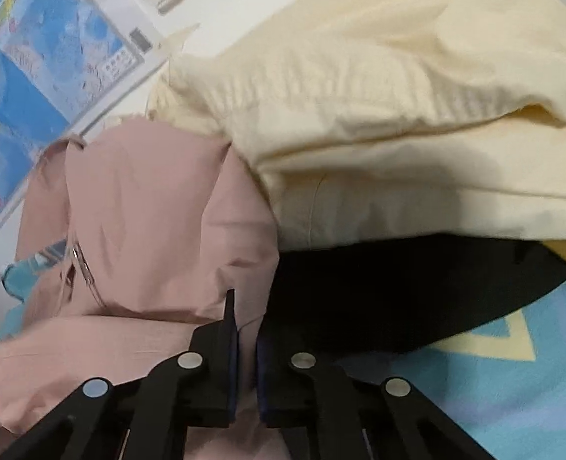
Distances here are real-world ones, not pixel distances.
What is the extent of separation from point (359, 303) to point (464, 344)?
0.06 metres

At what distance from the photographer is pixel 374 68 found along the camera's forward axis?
0.276 feet

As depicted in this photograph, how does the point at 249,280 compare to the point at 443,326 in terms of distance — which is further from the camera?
the point at 443,326

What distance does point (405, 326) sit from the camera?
140mm

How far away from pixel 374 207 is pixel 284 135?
0.04m

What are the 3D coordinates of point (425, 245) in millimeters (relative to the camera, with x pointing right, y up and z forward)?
(70, -8, 139)

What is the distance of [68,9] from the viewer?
198mm

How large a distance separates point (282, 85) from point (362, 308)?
11.1 cm

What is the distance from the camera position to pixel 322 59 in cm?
9.0

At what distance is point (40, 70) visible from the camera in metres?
0.24

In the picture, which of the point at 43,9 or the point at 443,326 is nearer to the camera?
the point at 443,326

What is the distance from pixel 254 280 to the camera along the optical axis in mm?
113

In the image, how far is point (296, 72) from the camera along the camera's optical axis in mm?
93

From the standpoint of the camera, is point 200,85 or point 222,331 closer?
point 222,331

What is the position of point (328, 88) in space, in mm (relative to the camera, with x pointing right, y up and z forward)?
(15, 44, 89)

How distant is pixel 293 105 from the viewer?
0.308 ft

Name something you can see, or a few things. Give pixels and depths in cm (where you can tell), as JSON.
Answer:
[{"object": "turquoise patterned cloth", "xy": [540, 401]}, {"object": "cream-yellow garment", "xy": [415, 102], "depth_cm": 7.9}]

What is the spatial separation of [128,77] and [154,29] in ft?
0.21
